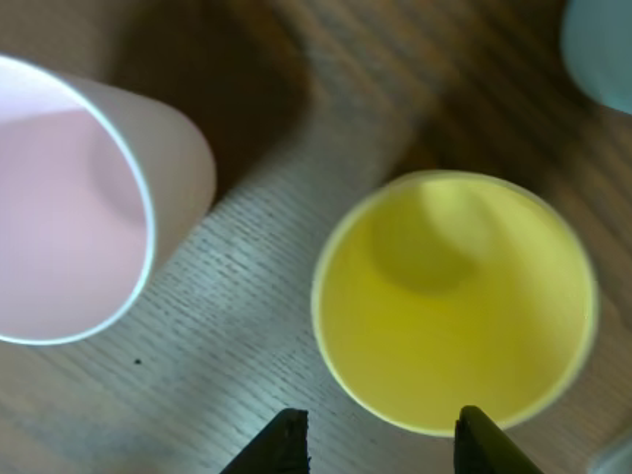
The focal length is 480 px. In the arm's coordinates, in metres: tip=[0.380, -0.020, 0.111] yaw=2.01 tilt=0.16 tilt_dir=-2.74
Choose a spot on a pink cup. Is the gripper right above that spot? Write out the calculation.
Pink cup: at (59, 173)
Spot straight below the gripper: (365, 289)
Offset right in the image ≈ -0.118 m
Offset up in the image ≈ 0.039 m
Image right, in the arm's axes = (cos(yaw), sin(yaw)) = (cos(2.01), sin(2.01)) = (-0.425, 0.905)
Image up, in the arm's axes = (-sin(yaw), cos(yaw)) = (-0.905, -0.425)
Move = offset right × image right + offset up × image up = -0.118 × (-0.425, 0.905) + 0.039 × (-0.905, -0.425) = (0.015, -0.123) m
New position = tip + move = (0.380, -0.020) + (0.015, -0.123) = (0.395, -0.143) m
Length of the move = √(0.015² + (-0.123)²) = 0.124 m
Lined up (within 0.02 m)? 0.124 ≥ 0.02, so no
